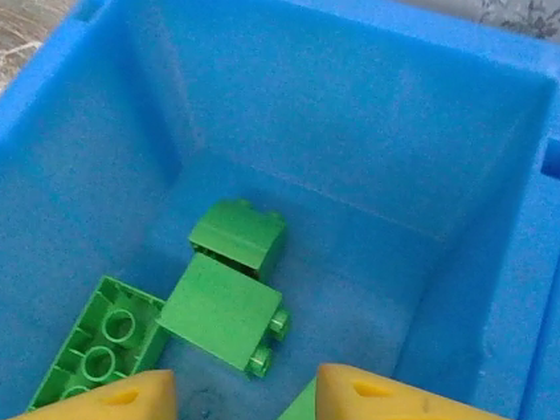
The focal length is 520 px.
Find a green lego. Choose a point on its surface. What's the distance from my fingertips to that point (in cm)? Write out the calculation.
Where the fingertips would meet: at (247, 392), depth ≈ 9.3 cm
Green lego: at (220, 309), depth ≈ 19.2 cm
Ahead = object depth - fingertip depth = 19.2 - 9.3 = 9.9 cm
Right of the fingertips ≈ -0.9 cm
Down from the fingertips ≈ 0.6 cm
Total distance = √(ahead² + right² + down²) = √(9.9² + (-0.9)² + 0.6²) = 10.0 cm
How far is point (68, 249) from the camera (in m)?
0.19
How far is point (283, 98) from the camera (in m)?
0.19
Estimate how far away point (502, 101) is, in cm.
14.8
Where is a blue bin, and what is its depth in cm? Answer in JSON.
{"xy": [415, 139], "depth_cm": 17.6}
